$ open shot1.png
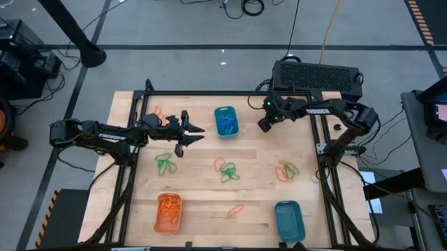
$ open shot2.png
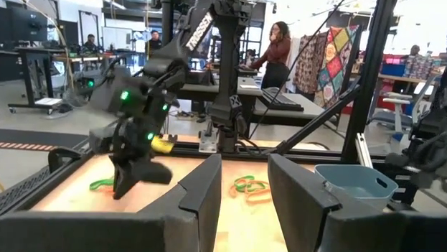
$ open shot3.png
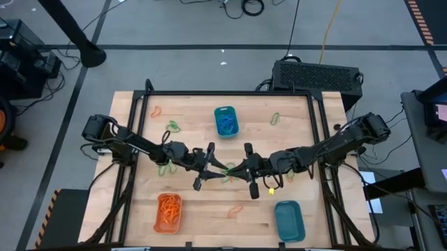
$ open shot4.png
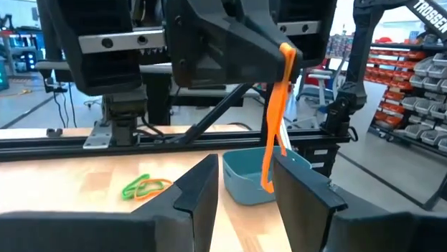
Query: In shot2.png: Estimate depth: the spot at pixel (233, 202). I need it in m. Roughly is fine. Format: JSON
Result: {"result_m": 0.47}
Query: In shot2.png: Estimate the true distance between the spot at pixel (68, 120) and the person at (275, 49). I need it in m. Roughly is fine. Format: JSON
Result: {"result_m": 2.98}
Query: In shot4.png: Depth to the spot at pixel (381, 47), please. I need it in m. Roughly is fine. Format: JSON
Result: {"result_m": 3.31}
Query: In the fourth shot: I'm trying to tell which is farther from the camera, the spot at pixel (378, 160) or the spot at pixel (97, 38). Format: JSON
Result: {"result": "spot at pixel (378, 160)"}
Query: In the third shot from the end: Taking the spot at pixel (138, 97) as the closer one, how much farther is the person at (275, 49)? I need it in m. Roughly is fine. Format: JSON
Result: {"result_m": 2.38}
